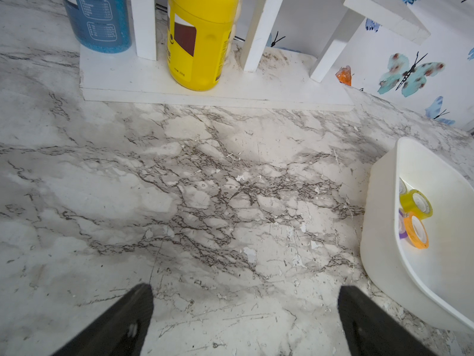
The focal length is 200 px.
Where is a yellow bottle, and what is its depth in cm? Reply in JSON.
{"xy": [199, 20], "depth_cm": 20.2}
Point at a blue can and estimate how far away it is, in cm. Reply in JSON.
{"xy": [99, 17], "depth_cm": 21.9}
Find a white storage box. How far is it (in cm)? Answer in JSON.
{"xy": [444, 281], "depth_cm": 27.6}
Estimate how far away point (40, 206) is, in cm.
17.3
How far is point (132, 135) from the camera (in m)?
0.23
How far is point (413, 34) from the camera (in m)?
0.28
